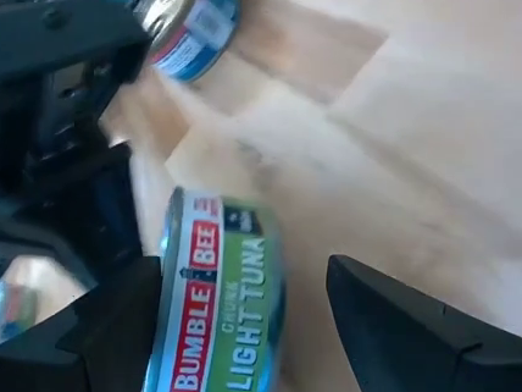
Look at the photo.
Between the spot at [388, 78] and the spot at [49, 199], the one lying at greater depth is the spot at [388, 78].
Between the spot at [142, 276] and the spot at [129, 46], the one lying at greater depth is the spot at [129, 46].
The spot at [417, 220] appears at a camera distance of 13.5 cm.
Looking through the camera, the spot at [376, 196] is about 15.0 cm away.
